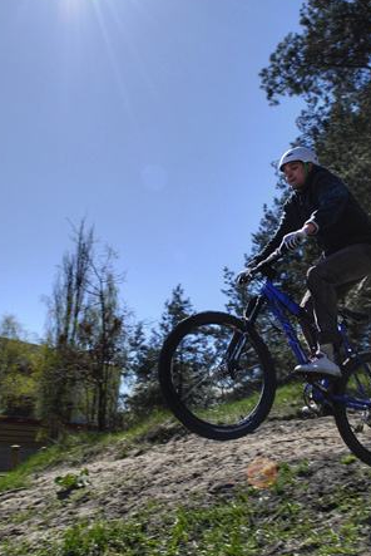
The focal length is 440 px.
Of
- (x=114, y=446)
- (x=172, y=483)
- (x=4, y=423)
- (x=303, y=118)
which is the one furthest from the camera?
(x=4, y=423)

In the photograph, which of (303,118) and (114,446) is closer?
(114,446)

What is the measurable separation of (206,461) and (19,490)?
3.00m

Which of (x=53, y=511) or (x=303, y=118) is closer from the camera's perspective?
(x=53, y=511)

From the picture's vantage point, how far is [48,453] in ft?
30.7

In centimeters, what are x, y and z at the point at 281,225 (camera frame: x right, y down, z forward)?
(96, -52, 436)

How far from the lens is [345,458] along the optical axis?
164 inches

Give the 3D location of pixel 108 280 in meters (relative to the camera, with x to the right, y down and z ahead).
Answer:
(-2.81, 0.12, 16.07)

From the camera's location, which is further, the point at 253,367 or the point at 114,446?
the point at 114,446

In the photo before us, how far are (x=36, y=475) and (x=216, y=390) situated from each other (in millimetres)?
5318

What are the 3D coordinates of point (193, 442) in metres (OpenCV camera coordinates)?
(0.13, 2.56, 6.69)

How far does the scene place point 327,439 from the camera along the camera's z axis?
5203 millimetres

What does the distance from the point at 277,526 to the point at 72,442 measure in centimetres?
715

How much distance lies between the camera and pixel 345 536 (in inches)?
113

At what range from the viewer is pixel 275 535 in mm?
3193

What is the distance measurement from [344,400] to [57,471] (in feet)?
19.0

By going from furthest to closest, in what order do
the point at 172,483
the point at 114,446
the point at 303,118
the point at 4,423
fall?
the point at 4,423, the point at 303,118, the point at 114,446, the point at 172,483

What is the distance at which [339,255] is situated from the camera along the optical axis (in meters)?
3.69

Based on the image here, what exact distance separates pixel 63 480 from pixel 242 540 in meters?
3.15

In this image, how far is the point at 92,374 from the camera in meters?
14.3

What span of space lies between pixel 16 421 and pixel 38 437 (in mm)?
14085

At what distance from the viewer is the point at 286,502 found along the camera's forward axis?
3.59 meters

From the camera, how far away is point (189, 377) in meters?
3.78
